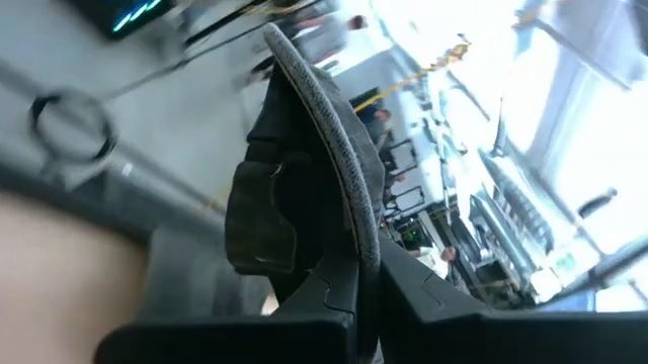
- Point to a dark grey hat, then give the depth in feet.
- 356,238, 0.3 ft
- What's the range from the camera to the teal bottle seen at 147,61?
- I don't see any teal bottle in this image.
